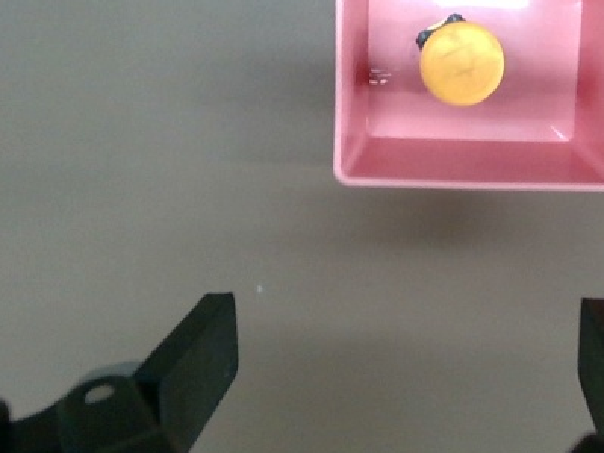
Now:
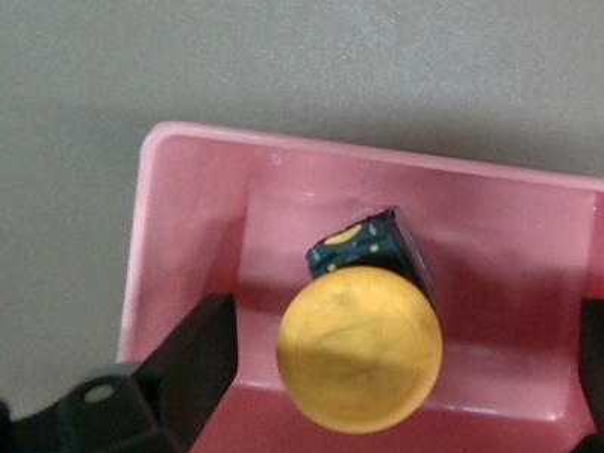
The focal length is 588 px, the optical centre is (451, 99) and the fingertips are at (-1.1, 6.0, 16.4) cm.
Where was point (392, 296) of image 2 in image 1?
[477, 32]
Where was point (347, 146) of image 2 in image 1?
out of view
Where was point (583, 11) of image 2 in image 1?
out of view
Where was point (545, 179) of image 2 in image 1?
out of view
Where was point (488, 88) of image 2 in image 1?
out of view
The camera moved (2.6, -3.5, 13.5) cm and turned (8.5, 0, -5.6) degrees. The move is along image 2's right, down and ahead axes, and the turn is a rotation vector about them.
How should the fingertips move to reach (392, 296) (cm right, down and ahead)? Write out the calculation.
Match in image 1: (477, 32)
Lens distortion: small
With the camera's turn undone = (477, 32) rotated by (-8.5, 0, 5.6) degrees = (479, 122)
Parallax in y = 122 - 296 = -174 px
Pixels from centre = 122 - 99 = 23 px
Depth = (focal length * move down - pixels from centre * move ahead) / parallax = (588 * (-3.5) - 23 * 13.5) / (-174) = (-2058 - 310.5) / (-174) = -2368.5 / (-174) = 13.6 cm
Right of the camera = (x - centre x) * depth / focal length = (392 - 451) * 13.6 / 588 = -1.4 cm
Down from the camera = (y - centre y) * depth / focal length = (296 - 99) * 13.6 / 588 = 4.6 cm
Offset = (right, down, depth) - fingertips = (-1.4, 4.6, 13.6) - (-1.1, 6.0, 16.4) = (-0.3, -1.4, -2.8) cm
If I closed now, would that point be between the fingertips? maybe
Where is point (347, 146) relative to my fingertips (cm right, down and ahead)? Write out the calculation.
Match in image 1: out of view, so can't triangulate
Depth by eye ≈ 14.6 cm
Right of the camera = (x - centre x) * depth / focal length = (347 - 451) * 14.6 / 588 = -2.6 cm
Down from the camera = (y - centre y) * depth / focal length = (146 - 99) * 14.6 / 588 = 1.2 cm
Offset = (right, down, depth) - fingertips = (-2.6, 1.2, 14.6) - (-1.1, 6.0, 16.4) = (-1.5, -4.8, -1.8) cm
If I closed now, would that point be between the fingertips? no
